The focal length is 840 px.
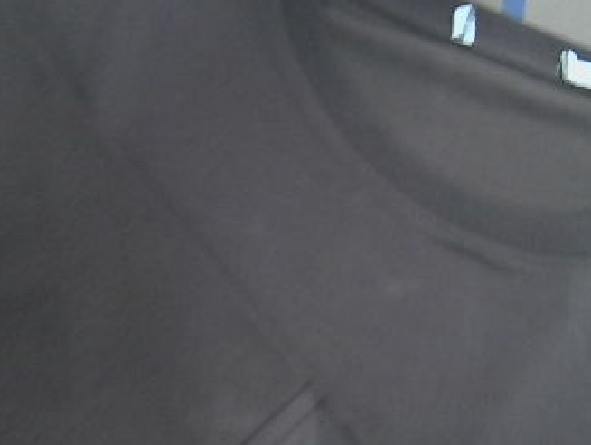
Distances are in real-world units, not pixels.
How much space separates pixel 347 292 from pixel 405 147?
0.201ft

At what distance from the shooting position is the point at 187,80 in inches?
11.07

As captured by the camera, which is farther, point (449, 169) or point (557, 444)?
point (449, 169)

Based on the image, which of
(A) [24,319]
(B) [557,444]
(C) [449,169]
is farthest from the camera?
(C) [449,169]

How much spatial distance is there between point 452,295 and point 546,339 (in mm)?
38

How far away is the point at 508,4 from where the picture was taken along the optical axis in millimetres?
348

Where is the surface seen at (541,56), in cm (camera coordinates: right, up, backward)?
(9.6, 6.4, -34.5)

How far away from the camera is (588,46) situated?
357 millimetres

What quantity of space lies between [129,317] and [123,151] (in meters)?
0.05

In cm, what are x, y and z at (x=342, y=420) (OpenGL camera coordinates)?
(1.5, -6.1, -25.9)

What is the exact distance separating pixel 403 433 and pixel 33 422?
0.377 feet

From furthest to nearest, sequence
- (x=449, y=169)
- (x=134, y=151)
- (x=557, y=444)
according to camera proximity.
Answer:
(x=449, y=169)
(x=557, y=444)
(x=134, y=151)

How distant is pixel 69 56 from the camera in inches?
10.56

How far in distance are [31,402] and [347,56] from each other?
165mm

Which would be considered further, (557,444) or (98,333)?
(557,444)

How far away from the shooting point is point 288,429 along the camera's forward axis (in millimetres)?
251

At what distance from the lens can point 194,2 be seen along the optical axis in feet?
0.96

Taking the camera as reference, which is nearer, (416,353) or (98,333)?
(98,333)

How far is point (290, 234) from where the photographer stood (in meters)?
0.28

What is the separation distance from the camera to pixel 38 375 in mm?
229

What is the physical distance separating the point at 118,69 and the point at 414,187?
0.11 metres

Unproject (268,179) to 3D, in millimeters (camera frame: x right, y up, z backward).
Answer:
(-9, 14, -280)

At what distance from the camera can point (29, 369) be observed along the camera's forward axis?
0.23 m
